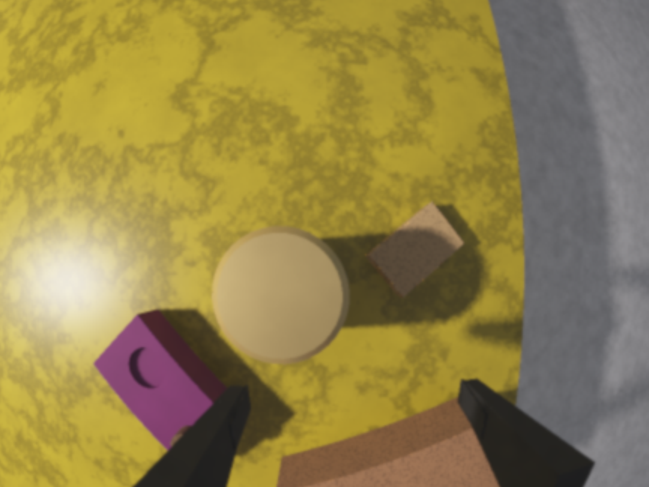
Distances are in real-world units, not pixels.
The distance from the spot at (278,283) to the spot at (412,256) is 0.129m.
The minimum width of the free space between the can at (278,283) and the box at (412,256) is 0.027m.
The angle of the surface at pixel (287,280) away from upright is 90°.
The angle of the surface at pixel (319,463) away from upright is 0°.
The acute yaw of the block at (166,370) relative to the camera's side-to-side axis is 48°.
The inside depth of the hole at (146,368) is 0.006m.
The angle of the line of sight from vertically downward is 4°.
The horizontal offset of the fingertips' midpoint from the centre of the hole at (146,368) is 0.156m.
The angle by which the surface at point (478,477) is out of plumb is 90°.
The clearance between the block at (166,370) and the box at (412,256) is 0.165m.
